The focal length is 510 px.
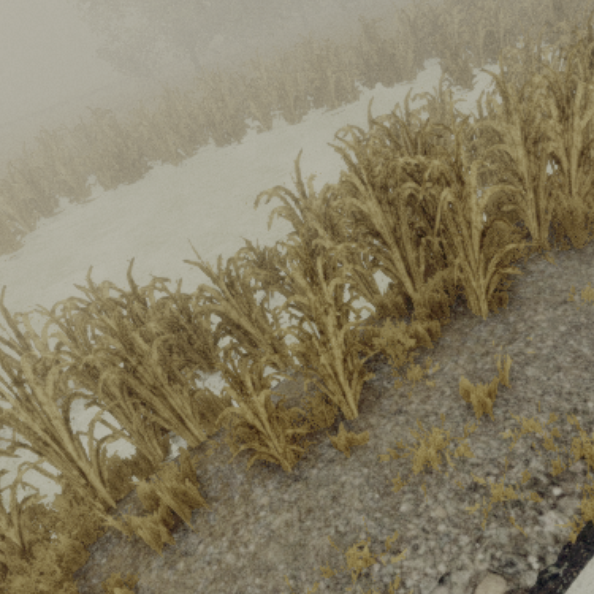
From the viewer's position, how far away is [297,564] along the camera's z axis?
3.50m

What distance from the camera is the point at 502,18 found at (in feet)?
47.2

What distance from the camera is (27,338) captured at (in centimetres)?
699

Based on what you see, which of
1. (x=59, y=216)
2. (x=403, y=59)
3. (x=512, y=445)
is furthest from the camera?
(x=59, y=216)

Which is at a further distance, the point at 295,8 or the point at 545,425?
the point at 295,8

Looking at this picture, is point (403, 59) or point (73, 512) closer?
point (73, 512)

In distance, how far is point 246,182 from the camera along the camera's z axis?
14.4m

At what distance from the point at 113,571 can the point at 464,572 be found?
269 centimetres

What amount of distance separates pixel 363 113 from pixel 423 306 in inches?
480

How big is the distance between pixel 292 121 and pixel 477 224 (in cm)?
1278

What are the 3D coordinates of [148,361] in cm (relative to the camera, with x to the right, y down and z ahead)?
(-132, 61, 488)

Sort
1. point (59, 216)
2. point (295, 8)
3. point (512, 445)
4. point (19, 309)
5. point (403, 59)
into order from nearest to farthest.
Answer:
point (512, 445) → point (19, 309) → point (403, 59) → point (59, 216) → point (295, 8)

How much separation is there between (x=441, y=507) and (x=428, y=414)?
0.89m

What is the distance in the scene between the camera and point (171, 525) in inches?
166

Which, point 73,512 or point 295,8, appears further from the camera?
point 295,8

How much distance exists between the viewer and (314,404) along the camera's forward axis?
432cm

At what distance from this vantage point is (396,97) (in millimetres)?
15894

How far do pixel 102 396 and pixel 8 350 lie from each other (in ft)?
20.0

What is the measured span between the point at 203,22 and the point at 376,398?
32.5 m
